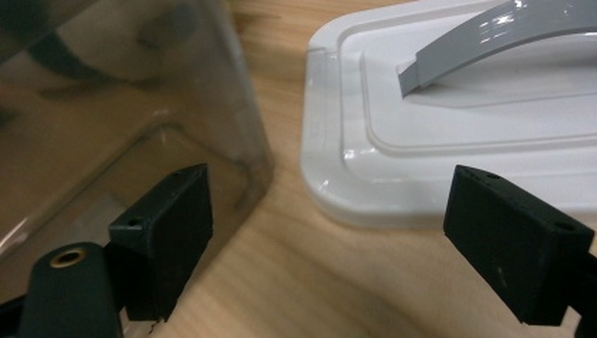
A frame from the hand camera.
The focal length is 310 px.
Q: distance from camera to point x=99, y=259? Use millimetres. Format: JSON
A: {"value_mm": 58}
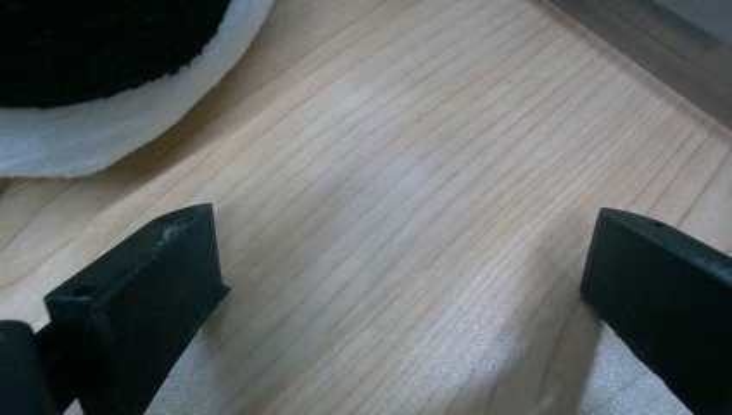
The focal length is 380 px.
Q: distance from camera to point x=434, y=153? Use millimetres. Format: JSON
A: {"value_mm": 113}
